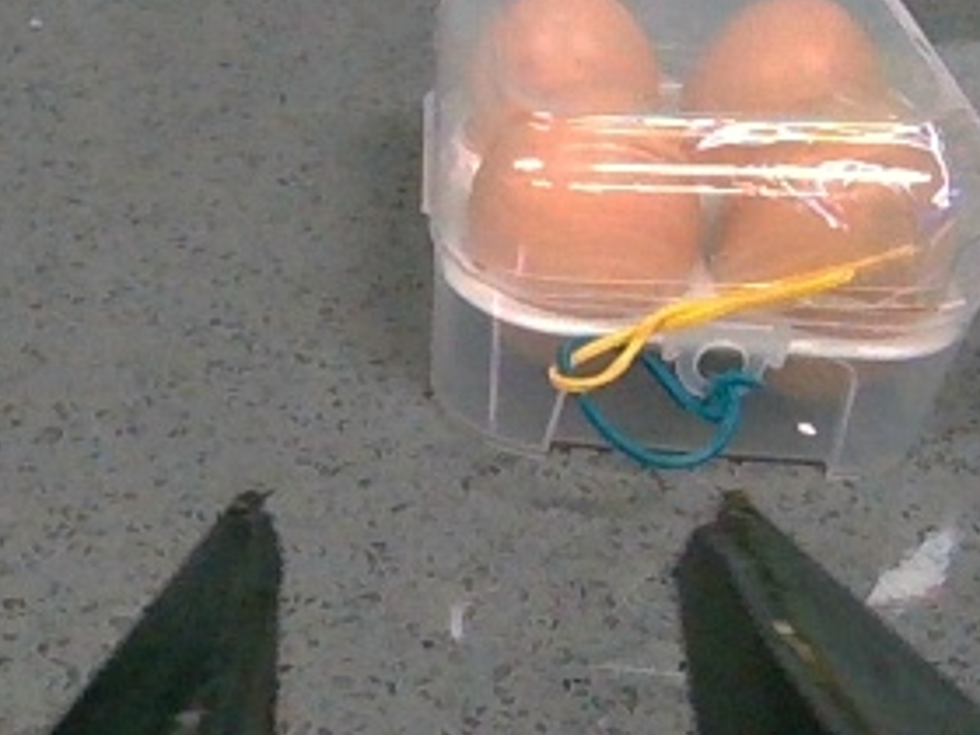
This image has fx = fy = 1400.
The direct distance between the egg at (579, 208) and the box at (712, 148) works out to 2.5 centimeters.
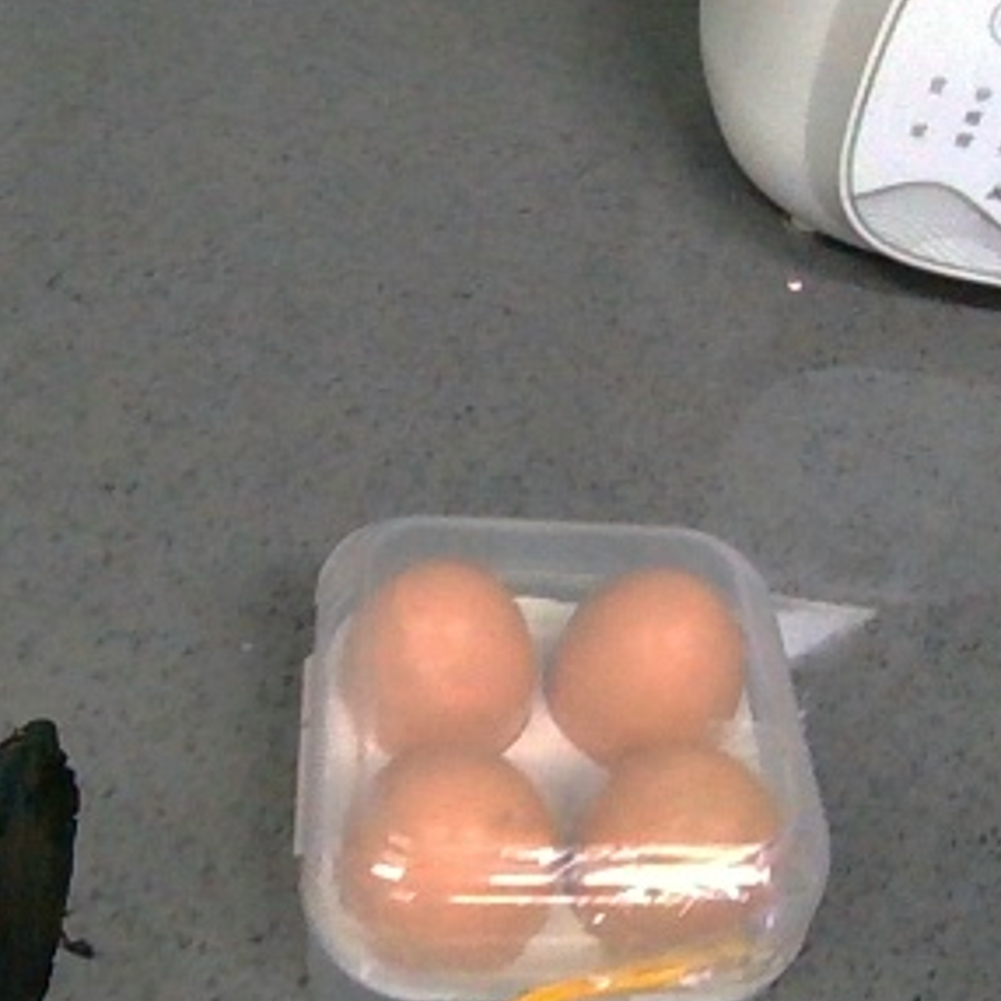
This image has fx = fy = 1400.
The direct distance between the egg at (645, 673) and the box at (561, 803) works out to 3.5 centimeters.
